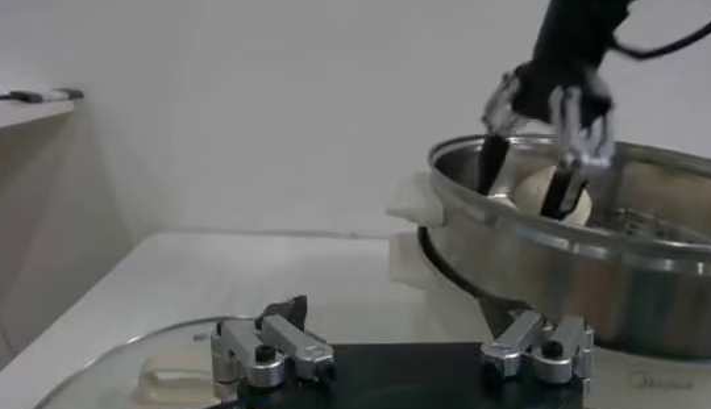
Prompt: How far is pixel column 261, row 166 from pixel column 450, row 20?
A: 6.4 inches
B: 14.0 inches
Response: B: 14.0 inches

Prompt: How far is pixel column 626, row 80 from pixel column 637, row 26?
A: 1.9 inches
B: 2.9 inches
Response: B: 2.9 inches

Prompt: How far is pixel column 333, row 1 from pixel column 630, row 263?
A: 4.4 inches
B: 9.4 inches
C: 43.1 inches
D: 20.1 inches
Response: D: 20.1 inches

Prompt: Pixel column 7, row 30 — depth?
A: 7.8 inches
B: 24.7 inches
C: 13.9 inches
D: 43.9 inches
Response: B: 24.7 inches

